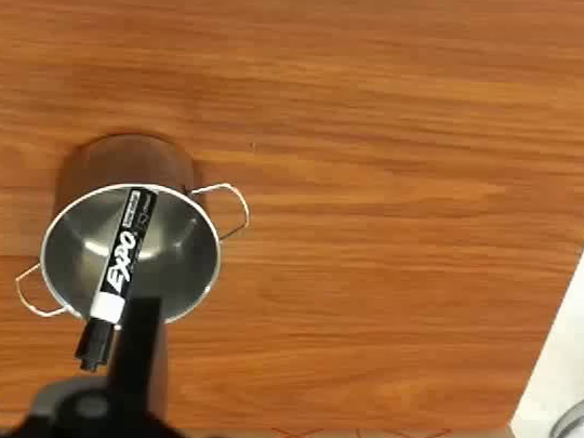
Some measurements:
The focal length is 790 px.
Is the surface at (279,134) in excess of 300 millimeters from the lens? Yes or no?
yes
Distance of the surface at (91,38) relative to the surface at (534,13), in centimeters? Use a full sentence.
The Euclidean distance from the surface at (534,13) to the surface at (91,38) measures 24 centimeters.
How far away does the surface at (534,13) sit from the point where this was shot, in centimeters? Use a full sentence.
The distance between the lens and the surface at (534,13) is 45 centimeters.
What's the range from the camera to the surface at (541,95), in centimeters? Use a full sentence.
Seen from the camera, the surface at (541,95) lies at a depth of 48 centimeters.
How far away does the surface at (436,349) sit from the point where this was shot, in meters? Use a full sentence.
Measured from the camera, the surface at (436,349) is 0.57 meters away.
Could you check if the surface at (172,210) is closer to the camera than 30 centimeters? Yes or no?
no
